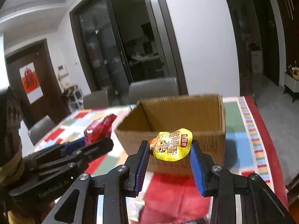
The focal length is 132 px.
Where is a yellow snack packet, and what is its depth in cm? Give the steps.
Location: (172, 144)
Edges: (151, 149), (192, 142)
Apparent span = sqrt((192 - 151)**2 + (149 - 142)**2) = 42 px
Physical span ~ 3.8 cm
Distance = focal length * physical span / apparent span = 132 * 3.8 / 42 = 11.9 cm
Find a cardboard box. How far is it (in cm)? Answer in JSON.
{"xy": [184, 110], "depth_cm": 36.1}
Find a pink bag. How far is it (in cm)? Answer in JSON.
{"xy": [101, 128], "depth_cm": 14.0}
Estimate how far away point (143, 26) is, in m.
3.152
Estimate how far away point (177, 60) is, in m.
1.334
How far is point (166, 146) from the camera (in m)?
0.114
